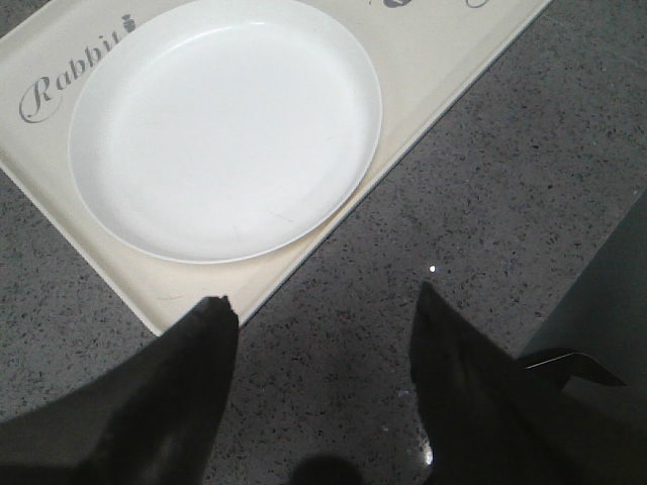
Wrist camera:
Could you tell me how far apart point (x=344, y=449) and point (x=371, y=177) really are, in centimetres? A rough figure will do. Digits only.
14
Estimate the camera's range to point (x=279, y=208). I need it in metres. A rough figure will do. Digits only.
0.28
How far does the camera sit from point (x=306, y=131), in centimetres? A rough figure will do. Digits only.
30
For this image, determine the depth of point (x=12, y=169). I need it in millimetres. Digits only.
305
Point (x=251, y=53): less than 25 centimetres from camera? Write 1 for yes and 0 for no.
0
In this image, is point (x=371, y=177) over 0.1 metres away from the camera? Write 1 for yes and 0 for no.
1
